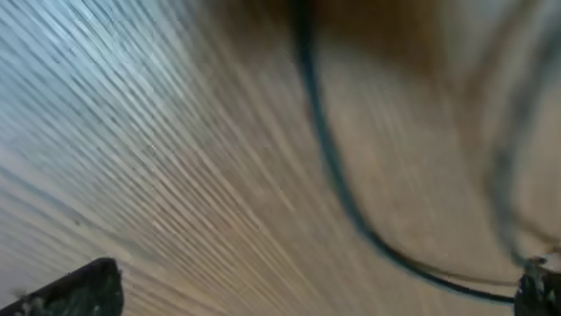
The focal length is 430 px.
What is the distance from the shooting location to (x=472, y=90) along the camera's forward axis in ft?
0.337

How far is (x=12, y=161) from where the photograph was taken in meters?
0.132

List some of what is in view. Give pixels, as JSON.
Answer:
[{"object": "dark strand", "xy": [321, 145]}]

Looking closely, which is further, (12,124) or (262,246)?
(262,246)

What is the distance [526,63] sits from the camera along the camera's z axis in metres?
0.096

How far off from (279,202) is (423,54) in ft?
0.226

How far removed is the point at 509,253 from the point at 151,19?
0.152m

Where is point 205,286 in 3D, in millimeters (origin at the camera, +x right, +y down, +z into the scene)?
(-31, 55, 190)

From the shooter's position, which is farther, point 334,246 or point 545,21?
point 334,246

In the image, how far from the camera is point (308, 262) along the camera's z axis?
172 millimetres

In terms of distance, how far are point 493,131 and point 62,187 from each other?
0.131m

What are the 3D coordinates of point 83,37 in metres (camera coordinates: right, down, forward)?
(-0.044, -0.027, 0.098)

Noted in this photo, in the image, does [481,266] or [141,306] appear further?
[141,306]

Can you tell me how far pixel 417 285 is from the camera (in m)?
0.184

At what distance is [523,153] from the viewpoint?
11.9 cm

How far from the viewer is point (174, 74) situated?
10.4 centimetres

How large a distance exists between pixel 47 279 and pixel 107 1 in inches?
5.60

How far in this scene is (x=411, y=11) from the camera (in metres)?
0.088
